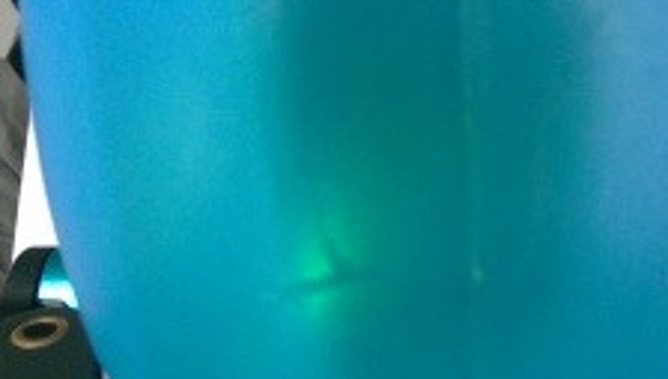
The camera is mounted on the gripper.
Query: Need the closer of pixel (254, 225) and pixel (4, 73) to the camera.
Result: pixel (254, 225)
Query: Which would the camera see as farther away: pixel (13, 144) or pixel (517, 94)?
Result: pixel (13, 144)
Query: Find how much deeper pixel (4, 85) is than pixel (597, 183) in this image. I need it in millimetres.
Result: 321
